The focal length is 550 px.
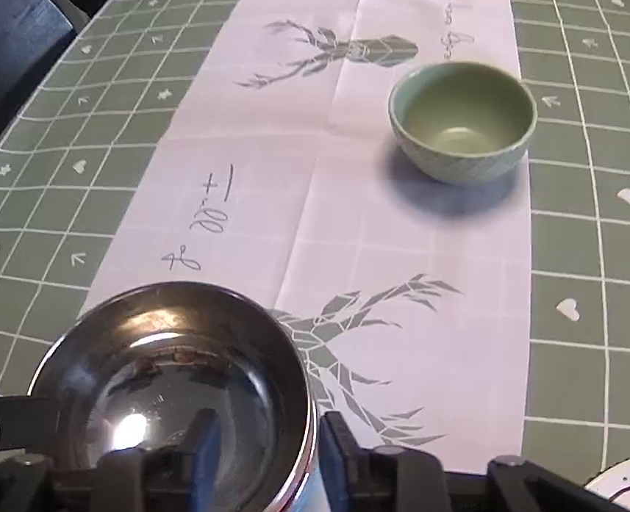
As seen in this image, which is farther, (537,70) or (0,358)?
(537,70)

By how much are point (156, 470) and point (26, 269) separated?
0.367m

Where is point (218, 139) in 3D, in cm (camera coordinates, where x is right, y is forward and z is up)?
(-7.7, 43.9, 9.5)

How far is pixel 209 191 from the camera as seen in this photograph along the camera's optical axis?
40.6 centimetres

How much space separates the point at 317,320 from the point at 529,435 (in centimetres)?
14.2

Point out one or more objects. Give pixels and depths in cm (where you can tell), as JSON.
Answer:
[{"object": "shiny steel bowl", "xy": [177, 416]}, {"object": "green ceramic bowl", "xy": [462, 122], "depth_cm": 38.5}]

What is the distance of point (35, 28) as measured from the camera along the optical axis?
1.928 feet

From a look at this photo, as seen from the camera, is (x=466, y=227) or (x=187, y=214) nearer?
(x=466, y=227)

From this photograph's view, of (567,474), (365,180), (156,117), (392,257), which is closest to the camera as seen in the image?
(567,474)

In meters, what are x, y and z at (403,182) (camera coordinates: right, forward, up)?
(0.062, 0.379, 0.051)

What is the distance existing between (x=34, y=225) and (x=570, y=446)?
0.430 m

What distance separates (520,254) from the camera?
0.332 meters

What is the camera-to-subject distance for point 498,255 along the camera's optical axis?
0.335m

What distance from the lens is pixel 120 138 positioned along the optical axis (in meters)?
0.465

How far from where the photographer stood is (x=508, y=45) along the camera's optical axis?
0.451 m

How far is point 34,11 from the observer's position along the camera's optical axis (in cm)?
58.3

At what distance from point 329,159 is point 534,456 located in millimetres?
249

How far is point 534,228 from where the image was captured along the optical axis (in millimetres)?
341
